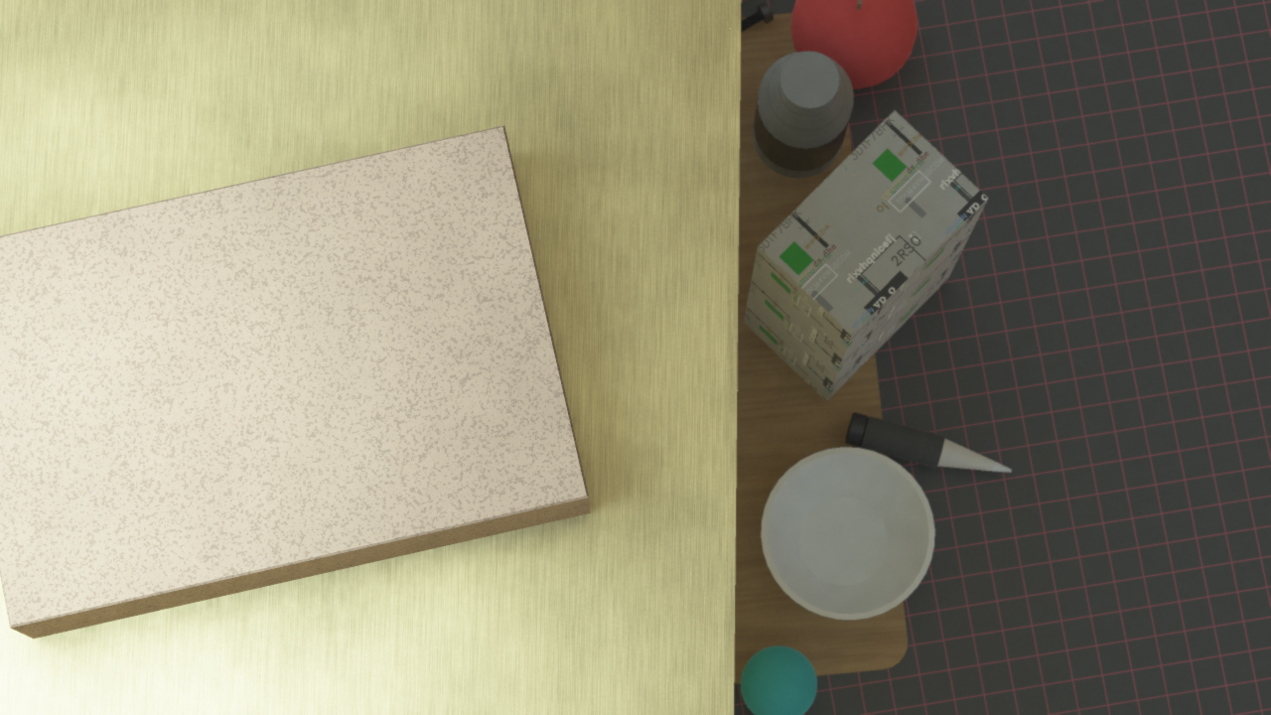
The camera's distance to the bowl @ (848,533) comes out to 1.55 m.
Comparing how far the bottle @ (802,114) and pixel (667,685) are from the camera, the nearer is pixel (667,685).
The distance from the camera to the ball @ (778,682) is 1.50 m.
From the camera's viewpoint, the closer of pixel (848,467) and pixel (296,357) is pixel (296,357).
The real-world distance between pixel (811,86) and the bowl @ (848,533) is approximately 0.24 m.
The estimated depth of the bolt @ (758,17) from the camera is 1.60 m.
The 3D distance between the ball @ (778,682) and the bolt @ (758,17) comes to 0.37 m.
